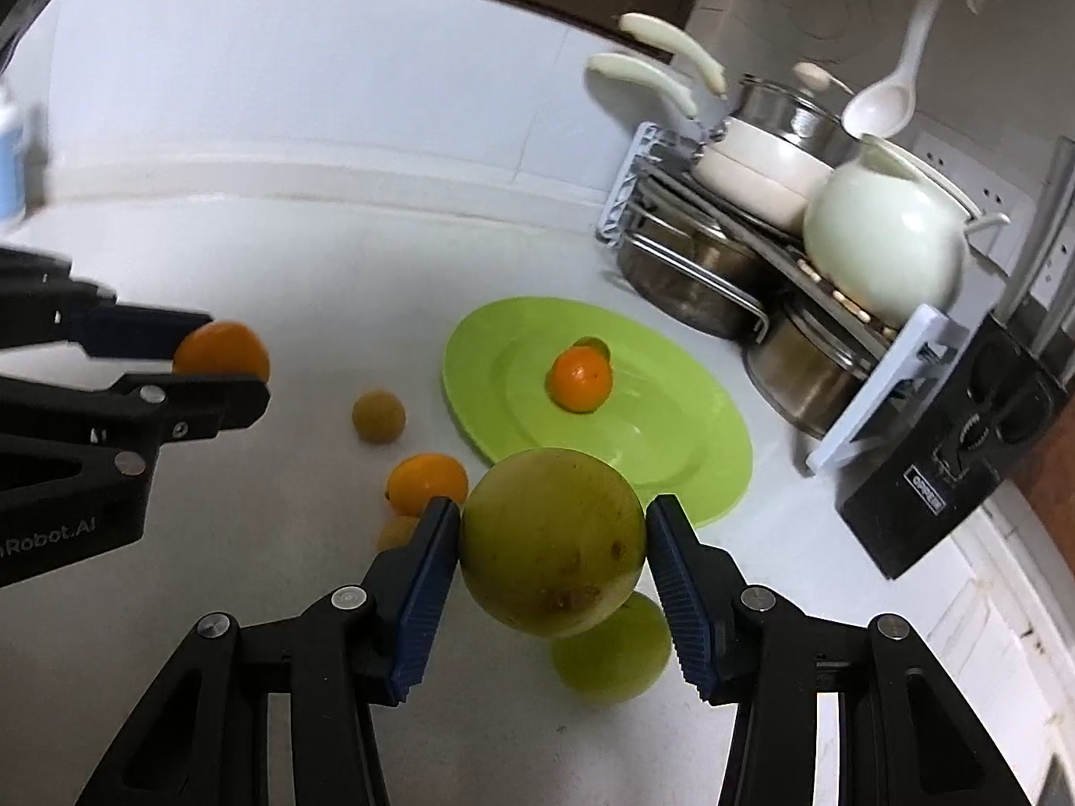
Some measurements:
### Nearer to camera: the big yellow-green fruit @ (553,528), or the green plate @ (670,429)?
The big yellow-green fruit is closer to the camera.

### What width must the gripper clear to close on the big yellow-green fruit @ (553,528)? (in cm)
About 4.4 centimetres, judging by the image.

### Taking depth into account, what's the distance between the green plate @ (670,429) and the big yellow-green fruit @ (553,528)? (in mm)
Looks like 247 millimetres.

